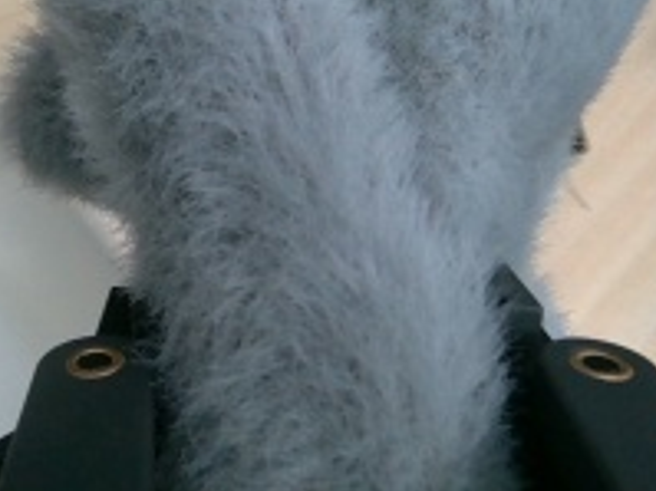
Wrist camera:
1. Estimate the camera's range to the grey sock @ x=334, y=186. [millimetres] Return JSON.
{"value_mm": 75}
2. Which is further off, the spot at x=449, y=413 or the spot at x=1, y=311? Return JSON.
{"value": "spot at x=1, y=311"}
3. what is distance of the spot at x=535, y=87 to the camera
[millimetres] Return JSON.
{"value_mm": 89}
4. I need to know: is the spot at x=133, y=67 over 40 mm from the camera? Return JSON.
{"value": true}
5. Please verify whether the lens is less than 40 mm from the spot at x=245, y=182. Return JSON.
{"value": false}
